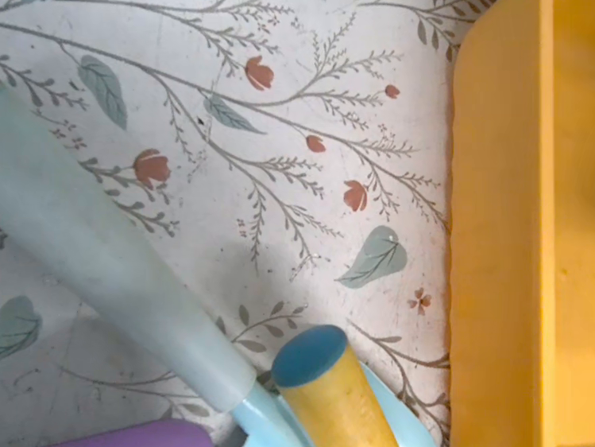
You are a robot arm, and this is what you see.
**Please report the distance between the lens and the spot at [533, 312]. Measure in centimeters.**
16.1

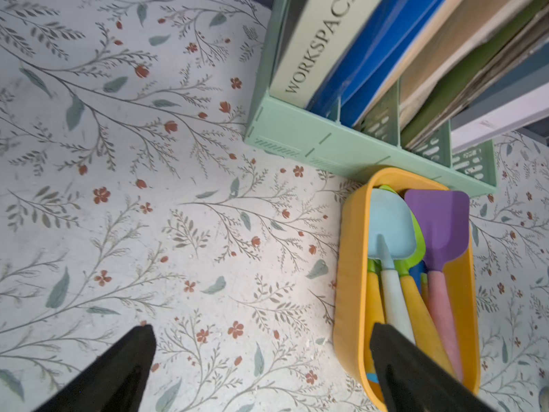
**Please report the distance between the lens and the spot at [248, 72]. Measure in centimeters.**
32.5

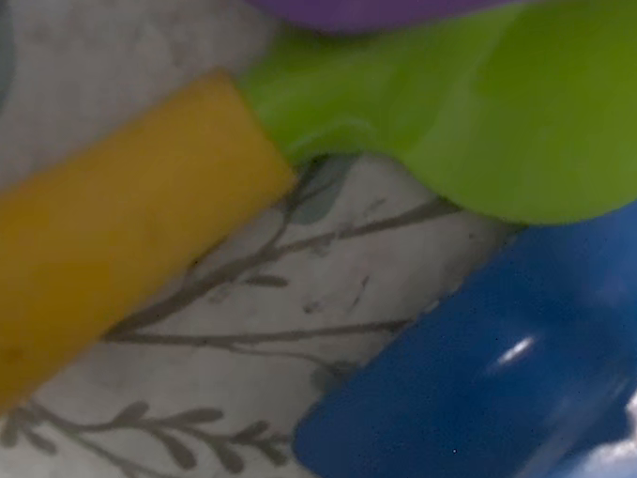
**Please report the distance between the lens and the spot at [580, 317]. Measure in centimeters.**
8.9

